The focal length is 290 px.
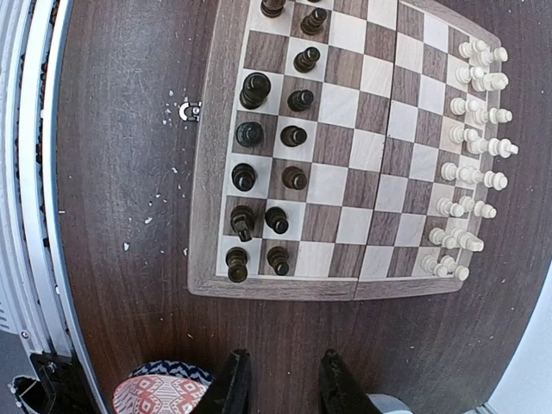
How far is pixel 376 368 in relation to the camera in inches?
12.33

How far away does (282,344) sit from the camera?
0.277 meters

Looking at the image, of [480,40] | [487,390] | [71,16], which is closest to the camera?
[71,16]

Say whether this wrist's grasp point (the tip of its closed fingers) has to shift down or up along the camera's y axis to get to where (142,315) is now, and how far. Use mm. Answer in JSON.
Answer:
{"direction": "down", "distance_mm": 50}

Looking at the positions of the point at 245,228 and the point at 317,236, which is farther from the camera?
the point at 317,236

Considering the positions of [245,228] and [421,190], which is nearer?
[245,228]

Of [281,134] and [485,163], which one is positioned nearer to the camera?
[281,134]

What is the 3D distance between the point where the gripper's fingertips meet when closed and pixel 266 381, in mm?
241

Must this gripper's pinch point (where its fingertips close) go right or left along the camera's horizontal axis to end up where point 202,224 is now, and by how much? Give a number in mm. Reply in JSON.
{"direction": "left", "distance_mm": 59}

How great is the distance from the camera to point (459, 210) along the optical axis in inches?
8.65

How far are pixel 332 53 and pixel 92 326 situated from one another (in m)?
0.330

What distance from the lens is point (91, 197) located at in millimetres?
212

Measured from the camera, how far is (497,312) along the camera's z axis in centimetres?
34.6

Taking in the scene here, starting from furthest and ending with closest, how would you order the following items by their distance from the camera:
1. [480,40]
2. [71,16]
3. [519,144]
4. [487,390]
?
[487,390], [519,144], [480,40], [71,16]

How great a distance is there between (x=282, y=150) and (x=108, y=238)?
16.5 centimetres

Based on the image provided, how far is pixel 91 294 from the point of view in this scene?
0.752 feet

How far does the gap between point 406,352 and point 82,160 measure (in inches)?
16.20

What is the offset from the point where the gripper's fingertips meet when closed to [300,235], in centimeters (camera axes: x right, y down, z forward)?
(1.4, -3.0, 13.4)

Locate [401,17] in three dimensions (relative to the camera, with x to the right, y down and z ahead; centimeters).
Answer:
(10.3, -15.9, 19.9)

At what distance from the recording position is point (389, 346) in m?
0.307

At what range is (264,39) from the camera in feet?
0.616

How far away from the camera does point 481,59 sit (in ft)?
0.709

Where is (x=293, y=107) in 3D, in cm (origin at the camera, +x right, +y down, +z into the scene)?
(0.9, -6.8, 19.7)

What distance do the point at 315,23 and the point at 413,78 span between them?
9.8 centimetres

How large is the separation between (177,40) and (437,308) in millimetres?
393

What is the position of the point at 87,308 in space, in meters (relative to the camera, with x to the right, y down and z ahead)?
(-0.188, 0.101, 0.231)

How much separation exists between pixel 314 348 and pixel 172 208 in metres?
0.202
